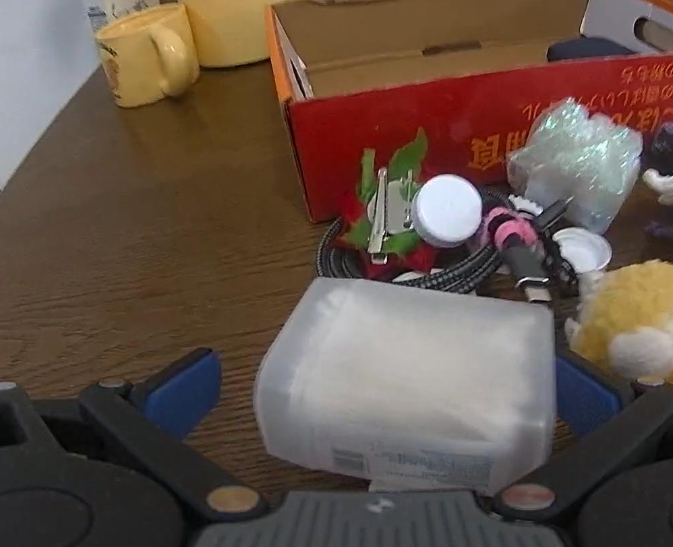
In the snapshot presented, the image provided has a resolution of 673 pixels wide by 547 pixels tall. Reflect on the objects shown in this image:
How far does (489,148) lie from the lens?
249mm

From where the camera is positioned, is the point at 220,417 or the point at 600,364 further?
the point at 220,417

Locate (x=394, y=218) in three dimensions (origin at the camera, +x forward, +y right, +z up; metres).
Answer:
(0.210, 0.024, 0.023)

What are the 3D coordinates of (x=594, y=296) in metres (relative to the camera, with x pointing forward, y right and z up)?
(0.153, 0.086, -0.009)

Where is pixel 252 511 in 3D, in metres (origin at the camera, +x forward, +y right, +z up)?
(0.061, -0.012, -0.032)

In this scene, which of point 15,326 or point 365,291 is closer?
point 365,291

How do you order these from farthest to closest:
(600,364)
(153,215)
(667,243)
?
1. (153,215)
2. (667,243)
3. (600,364)

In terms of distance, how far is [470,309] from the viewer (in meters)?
0.144

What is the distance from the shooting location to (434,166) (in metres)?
0.251

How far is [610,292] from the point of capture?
146 mm

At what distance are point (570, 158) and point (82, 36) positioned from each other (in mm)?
755

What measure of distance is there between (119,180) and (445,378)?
30.2 cm

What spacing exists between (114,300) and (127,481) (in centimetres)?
20.7

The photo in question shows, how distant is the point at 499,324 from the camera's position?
0.138 meters

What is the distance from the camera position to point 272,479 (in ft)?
0.554

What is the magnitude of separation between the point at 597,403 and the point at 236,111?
0.366 m

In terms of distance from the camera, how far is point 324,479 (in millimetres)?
166

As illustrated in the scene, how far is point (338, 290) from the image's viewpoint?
0.516ft

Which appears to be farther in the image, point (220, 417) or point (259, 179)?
point (259, 179)

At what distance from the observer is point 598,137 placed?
0.201 meters

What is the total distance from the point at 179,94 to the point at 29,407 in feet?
1.313

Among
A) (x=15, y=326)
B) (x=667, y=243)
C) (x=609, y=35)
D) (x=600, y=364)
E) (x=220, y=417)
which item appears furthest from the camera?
(x=609, y=35)

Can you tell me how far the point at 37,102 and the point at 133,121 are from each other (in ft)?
1.546
